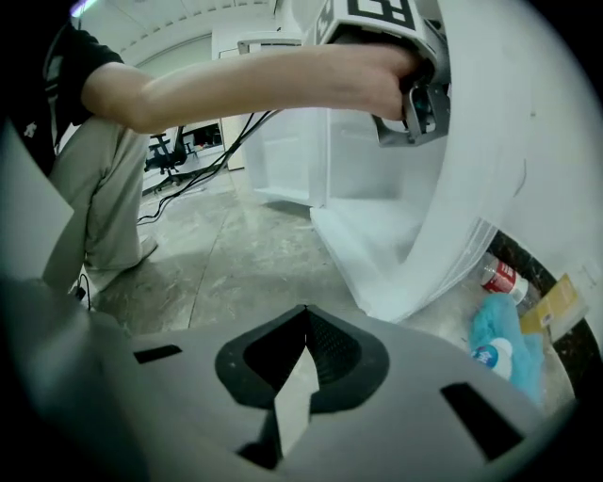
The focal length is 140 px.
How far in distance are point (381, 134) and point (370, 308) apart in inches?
7.75

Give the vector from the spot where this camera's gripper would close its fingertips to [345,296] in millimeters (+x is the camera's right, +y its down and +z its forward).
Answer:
(72, 36, 100)

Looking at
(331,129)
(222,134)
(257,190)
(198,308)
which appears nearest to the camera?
(198,308)

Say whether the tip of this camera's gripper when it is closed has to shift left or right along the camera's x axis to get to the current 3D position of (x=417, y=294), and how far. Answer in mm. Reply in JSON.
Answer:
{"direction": "right", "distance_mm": 126}

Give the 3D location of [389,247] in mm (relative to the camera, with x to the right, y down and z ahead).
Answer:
(122, 12, 184)

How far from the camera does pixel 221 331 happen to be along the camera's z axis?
166 mm

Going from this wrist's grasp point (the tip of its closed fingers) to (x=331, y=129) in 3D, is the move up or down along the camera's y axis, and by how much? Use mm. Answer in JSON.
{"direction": "up", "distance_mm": 267}

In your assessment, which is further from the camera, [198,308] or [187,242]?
[187,242]

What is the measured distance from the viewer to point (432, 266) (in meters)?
0.101

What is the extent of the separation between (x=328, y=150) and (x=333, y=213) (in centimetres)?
13.7

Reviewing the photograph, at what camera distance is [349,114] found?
21.8cm

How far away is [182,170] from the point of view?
1.868 metres

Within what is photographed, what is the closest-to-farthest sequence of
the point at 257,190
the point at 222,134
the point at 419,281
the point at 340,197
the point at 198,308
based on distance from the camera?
the point at 419,281 → the point at 198,308 → the point at 340,197 → the point at 257,190 → the point at 222,134

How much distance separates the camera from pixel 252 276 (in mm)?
251

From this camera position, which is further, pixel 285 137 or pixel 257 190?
pixel 257 190

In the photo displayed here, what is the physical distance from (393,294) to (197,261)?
1.269ft

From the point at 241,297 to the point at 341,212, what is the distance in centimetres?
24.7

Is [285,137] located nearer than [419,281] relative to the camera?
No

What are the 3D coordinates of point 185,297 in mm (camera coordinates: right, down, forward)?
(-222, 110, 210)

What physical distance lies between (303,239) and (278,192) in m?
0.191

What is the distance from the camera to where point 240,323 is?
17.8 centimetres

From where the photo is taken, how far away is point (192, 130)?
2007 mm

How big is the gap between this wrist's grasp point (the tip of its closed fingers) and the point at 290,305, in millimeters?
106

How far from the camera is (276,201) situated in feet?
1.807

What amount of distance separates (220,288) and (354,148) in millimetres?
379

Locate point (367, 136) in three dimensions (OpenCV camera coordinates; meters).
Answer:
(0.133, -0.211, 0.243)

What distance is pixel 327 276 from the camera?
0.241 m
